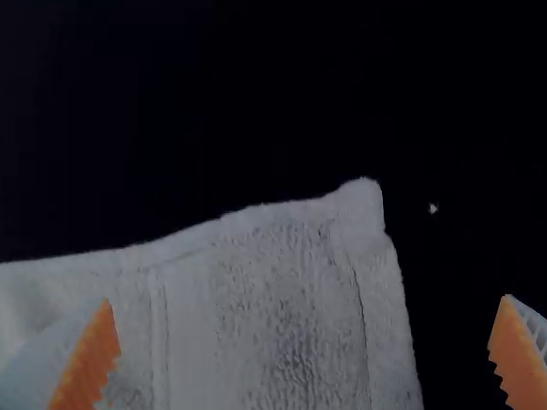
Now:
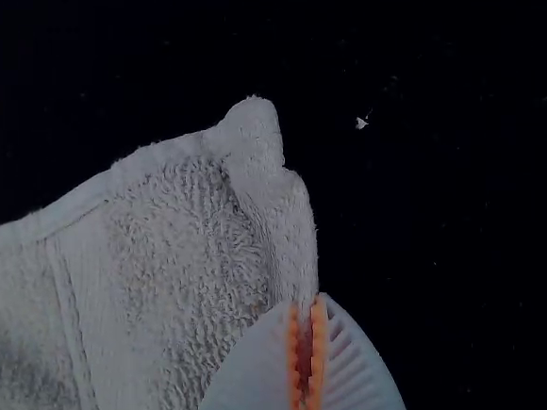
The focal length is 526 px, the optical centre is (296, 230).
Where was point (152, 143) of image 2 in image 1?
[262, 204]
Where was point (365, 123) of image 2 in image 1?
[436, 209]
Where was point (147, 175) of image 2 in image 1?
[256, 229]
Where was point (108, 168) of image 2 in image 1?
[218, 218]
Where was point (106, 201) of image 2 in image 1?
[213, 245]
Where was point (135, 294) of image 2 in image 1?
[228, 322]
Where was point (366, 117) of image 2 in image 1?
[437, 204]
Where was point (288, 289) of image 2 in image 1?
[362, 331]
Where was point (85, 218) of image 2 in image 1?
[190, 256]
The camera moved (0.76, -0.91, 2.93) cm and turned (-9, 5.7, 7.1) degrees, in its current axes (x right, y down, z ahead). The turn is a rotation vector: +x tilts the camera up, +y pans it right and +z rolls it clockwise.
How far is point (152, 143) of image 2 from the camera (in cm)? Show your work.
Same point in image 1: (262, 204)
Lens distortion: too large to triangulate
Depth by eye ≈ 12.7 cm
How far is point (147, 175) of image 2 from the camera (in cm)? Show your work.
Same point in image 1: (256, 229)
Lens distortion: too large to triangulate
Depth by eye ≈ 12.9 cm
